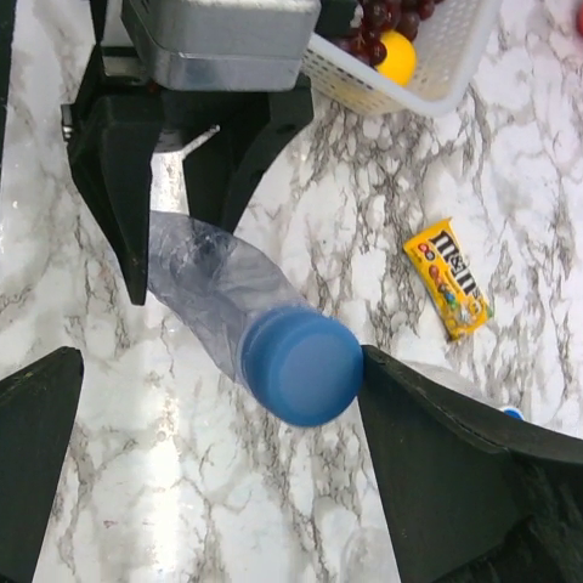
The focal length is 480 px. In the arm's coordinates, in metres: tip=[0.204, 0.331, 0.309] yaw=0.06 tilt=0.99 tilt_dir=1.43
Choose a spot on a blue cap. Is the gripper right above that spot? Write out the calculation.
Blue cap: at (300, 358)
Where the gripper would land: (136, 344)
Error right in the image ≈ 0.016 m
Error up in the image ≈ 0.000 m
Image right, in the arm's axes = (cos(yaw), sin(yaw)) = (cos(0.06), sin(0.06)) = (0.998, 0.060)
Image up, in the arm's axes = (-sin(yaw), cos(yaw)) = (-0.060, 0.998)
Move = error right × image right + error up × image up = 0.016 × (0.998, 0.060) + 0.000 × (-0.060, 0.998) = (0.016, 0.001) m
New position = tip + move = (0.204, 0.331) + (0.016, 0.001) = (0.220, 0.332) m
Length of the move = √(0.016² + 0.001²) = 0.016 m
Lined up (within 0.02 m)? 0.016 < 0.02, so yes
